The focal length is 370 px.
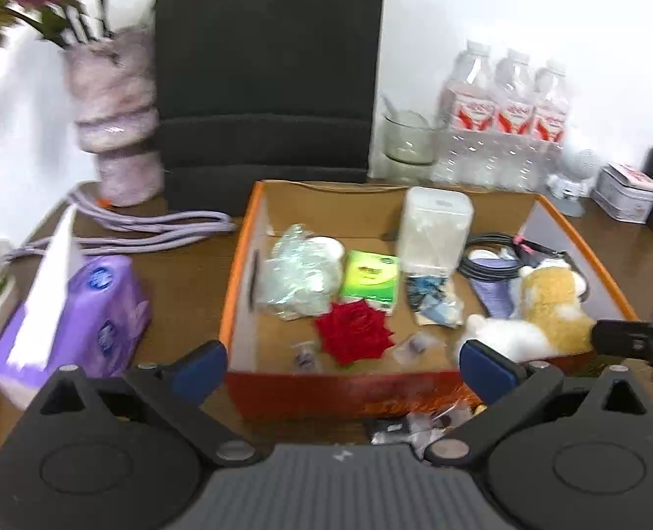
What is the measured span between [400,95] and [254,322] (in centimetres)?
36.6

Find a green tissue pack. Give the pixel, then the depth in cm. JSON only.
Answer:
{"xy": [370, 276], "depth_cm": 33.5}

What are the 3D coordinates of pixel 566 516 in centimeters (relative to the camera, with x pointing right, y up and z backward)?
(3.5, -3.8, -3.6)

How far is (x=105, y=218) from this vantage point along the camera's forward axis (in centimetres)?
39.0

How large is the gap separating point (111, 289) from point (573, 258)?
42.8 centimetres

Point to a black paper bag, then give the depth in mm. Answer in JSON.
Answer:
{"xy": [267, 72], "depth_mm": 346}

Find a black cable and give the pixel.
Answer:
(491, 263)

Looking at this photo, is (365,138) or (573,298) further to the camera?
(365,138)

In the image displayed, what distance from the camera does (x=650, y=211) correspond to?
46.7 cm

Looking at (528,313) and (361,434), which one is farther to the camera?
(528,313)

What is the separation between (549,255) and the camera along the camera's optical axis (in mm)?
342

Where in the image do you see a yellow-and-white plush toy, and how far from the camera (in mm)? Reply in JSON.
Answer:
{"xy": [550, 305], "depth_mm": 252}

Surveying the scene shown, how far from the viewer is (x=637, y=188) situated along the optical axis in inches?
17.74

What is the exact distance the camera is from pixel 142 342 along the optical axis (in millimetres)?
291

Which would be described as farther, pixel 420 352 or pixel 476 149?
pixel 476 149

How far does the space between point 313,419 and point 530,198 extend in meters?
0.344

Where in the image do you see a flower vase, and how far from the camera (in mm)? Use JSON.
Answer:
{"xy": [118, 131], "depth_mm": 378}

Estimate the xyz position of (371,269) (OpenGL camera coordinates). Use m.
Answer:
(0.043, -0.004, -0.343)

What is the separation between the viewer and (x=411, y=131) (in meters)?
0.465

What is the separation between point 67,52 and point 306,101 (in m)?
0.314

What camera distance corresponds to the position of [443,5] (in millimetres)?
372

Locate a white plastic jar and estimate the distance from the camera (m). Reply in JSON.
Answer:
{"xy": [437, 231], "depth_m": 0.332}

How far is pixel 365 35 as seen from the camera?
1.048 feet
